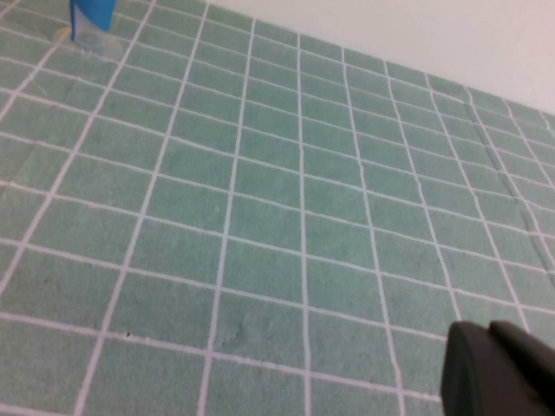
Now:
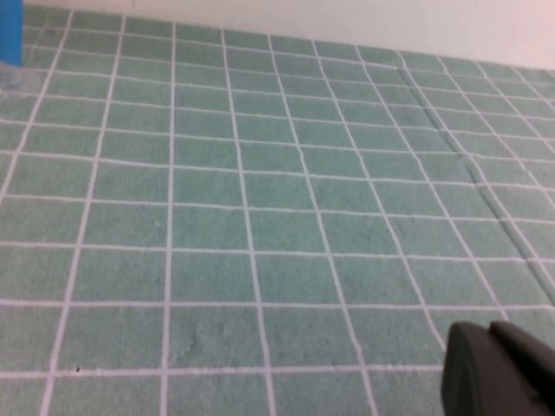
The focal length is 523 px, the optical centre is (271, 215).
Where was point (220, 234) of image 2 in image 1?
[275, 231]
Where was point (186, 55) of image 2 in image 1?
[262, 51]
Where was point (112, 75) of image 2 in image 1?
[190, 58]
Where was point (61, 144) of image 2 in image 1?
[135, 114]
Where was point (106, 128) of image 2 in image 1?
[179, 107]
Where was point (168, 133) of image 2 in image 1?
[237, 124]
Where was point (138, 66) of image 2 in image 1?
[215, 53]
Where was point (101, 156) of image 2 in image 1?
[172, 133]
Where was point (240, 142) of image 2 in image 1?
[304, 145]
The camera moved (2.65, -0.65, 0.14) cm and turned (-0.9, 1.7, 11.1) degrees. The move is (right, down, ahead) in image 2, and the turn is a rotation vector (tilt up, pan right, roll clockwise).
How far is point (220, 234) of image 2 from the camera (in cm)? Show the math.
Same point in image 1: (275, 231)
Lens distortion: small
With the camera's turn undone = (275, 231) rotated by (0.9, -1.7, -11.1) degrees = (262, 223)
Parallax in x = 262 − 220 = 42 px
Pixels from centre = 262 − 271 = -9 px
Depth = (focal length × move right − pixels from centre × move ahead) ÷ parallax = (523 × 2.65 − (-9) × 0.14) ÷ 42 = (1385.95 − (-1.26)) ÷ 42 = 1387.21 ÷ 42 = 33.0 cm
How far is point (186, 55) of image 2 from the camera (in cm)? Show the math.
Same point in image 1: (262, 51)
Lens distortion: small
With the camera's turn undone = (262, 51) rotated by (0.9, -1.7, -11.1) degrees = (214, 48)
Parallax in x = 214 − 186 = 28 px
Pixels from centre = 214 − 271 = -57 px
Depth = (focal length × move right − pixels from centre × move ahead) ÷ parallax = (523 × 2.65 − (-57) × 0.14) ÷ 28 = (1385.95 − (-7.98)) ÷ 28 = 1393.93 ÷ 28 = 49.8 cm
